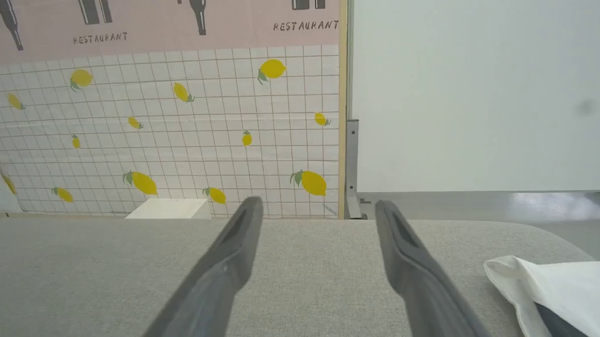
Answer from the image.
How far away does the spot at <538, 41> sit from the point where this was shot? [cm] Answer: 84 centimetres
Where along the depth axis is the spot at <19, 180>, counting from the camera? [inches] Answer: 41 inches
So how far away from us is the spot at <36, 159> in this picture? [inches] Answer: 39 inches
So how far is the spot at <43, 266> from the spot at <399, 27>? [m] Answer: 0.98 metres
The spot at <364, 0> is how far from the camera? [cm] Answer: 86 centimetres
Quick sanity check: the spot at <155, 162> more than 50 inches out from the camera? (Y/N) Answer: N
